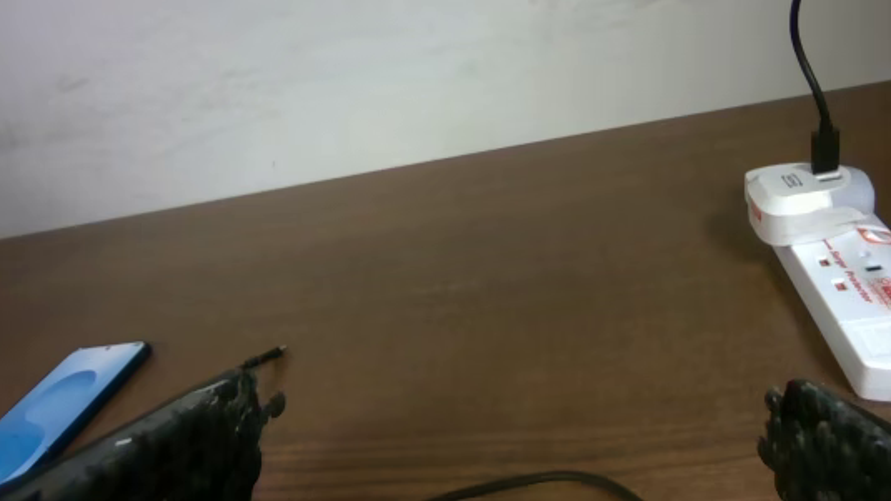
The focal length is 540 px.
Q: I want to touch the phone at (52,413). How should I move, in my own frame? (in centimetres) No need to be exact. Format: JSON Positive means right and down and forward.
A: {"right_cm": -33, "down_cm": 22, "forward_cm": 21}
Q: Which direction, left or right, aligns the end effector with the white adapter at (806,207)? Format: JSON
A: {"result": "right"}
Q: What distance along the pointing axis separates the jaws from the white adapter at (806,207)? (in centimetres) No need to be exact. Format: JSON
A: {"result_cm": 23}
